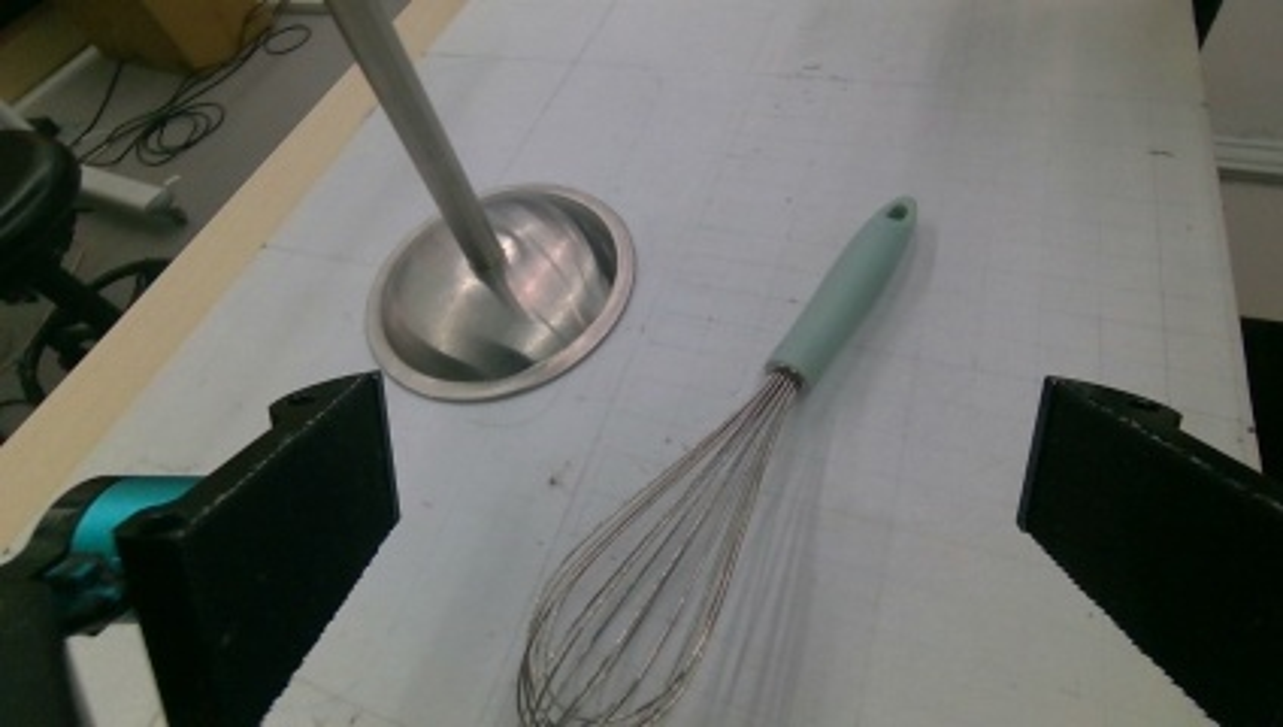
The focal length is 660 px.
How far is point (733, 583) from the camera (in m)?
0.249
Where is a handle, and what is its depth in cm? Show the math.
Location: (857, 277)
Edge pixels: (826, 273), (874, 305)
Size in the image = √((874 - 826)² + (305 - 273)²) = 58 px
Real size ≈ 2.5 cm
Distance = focal length · real size / size in the image = 660 · 2.5 / 58 = 28.4 cm
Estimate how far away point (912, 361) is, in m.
0.288
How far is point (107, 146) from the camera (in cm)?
172.1
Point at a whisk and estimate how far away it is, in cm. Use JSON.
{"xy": [633, 592], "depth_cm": 25.2}
